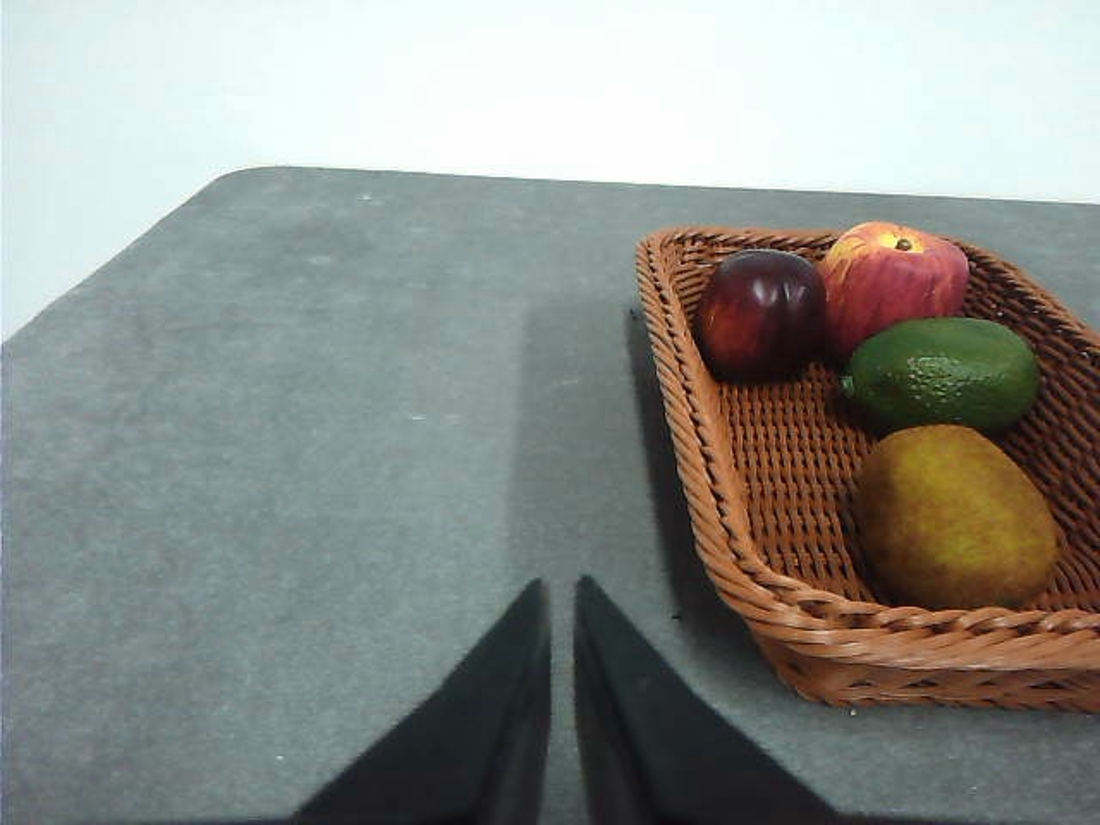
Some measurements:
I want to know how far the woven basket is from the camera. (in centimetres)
34.4 cm.
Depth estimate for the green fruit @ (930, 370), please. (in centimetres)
32.8 cm.
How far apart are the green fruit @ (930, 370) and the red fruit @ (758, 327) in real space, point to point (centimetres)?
7.6 cm.
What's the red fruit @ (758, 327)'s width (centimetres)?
6.1 cm.
